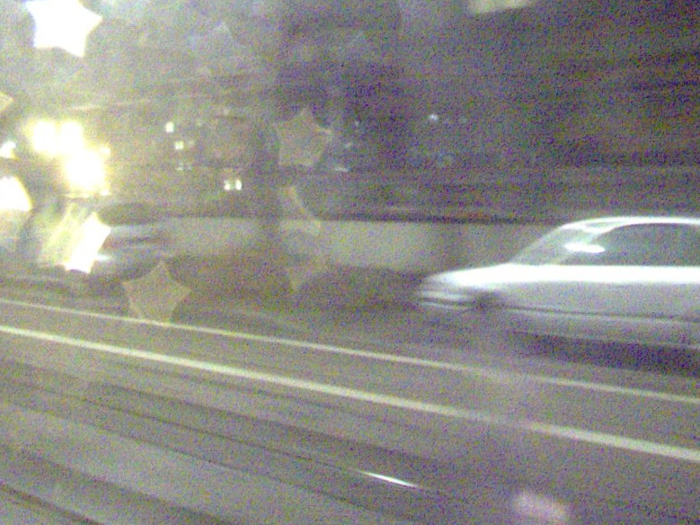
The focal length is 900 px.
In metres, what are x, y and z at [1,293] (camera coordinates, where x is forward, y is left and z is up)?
(15.61, 6.05, -0.51)

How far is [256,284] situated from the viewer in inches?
470

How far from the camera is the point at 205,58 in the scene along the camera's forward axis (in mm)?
28802

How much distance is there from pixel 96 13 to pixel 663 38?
44.1 ft

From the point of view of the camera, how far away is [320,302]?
1172 cm

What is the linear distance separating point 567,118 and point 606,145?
1.37 metres

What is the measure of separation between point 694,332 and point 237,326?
5.74 m

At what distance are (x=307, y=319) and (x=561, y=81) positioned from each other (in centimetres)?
1482

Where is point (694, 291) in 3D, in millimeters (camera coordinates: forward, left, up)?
(7884, -3000, -239)

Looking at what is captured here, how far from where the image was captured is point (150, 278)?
1512 centimetres

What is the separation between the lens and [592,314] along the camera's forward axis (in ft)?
27.9

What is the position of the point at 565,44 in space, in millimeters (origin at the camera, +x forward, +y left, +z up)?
(23477, -5742, 5646)

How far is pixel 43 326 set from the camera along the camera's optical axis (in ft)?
36.7

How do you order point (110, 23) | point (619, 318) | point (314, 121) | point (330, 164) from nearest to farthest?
point (619, 318)
point (110, 23)
point (330, 164)
point (314, 121)

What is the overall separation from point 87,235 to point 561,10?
13.3 meters

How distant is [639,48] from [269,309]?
47.8ft

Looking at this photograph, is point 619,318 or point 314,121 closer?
point 619,318

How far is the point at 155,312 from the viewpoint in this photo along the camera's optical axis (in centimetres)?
1268

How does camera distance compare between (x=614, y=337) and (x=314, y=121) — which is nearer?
(x=614, y=337)

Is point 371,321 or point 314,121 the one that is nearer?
point 371,321

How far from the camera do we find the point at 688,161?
21650mm

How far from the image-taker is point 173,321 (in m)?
12.3

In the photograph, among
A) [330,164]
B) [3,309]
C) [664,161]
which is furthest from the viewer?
[330,164]
